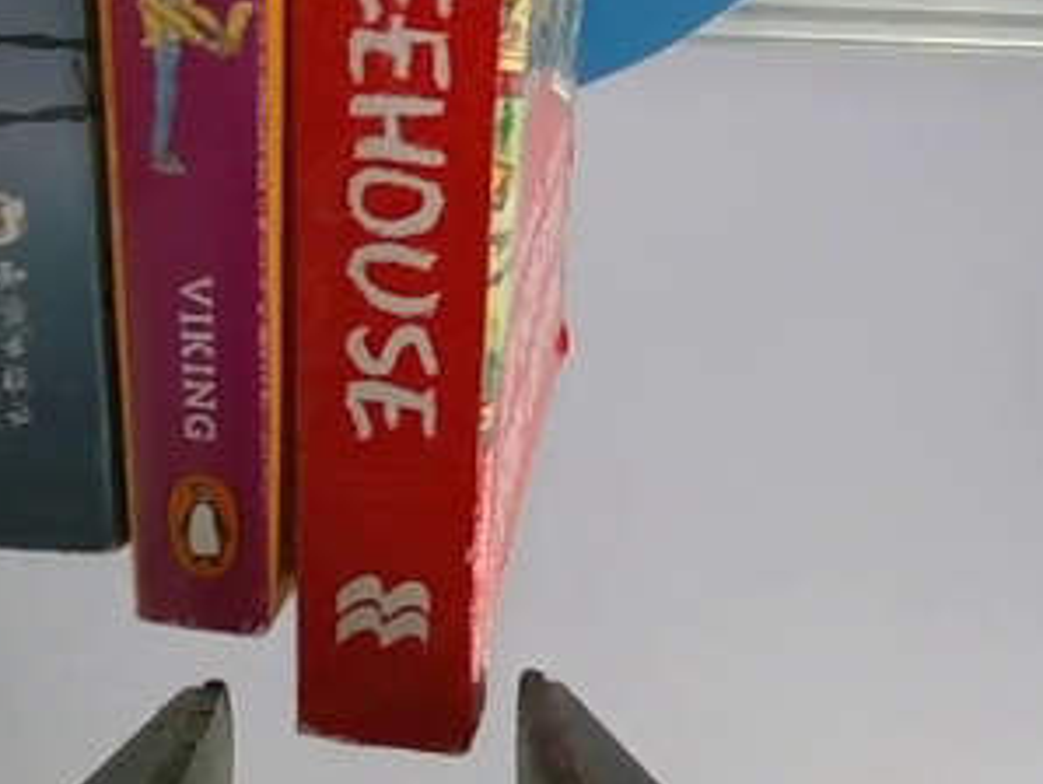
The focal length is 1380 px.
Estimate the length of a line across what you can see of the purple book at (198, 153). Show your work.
True span ≈ 1.3 cm
Edges: (108, 154), (280, 153)
Span in pixels = sqrt((280 - 108)^2 + (154 - 153)^2) = 172 px
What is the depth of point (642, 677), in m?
0.875
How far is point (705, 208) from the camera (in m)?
0.846
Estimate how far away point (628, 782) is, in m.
0.104
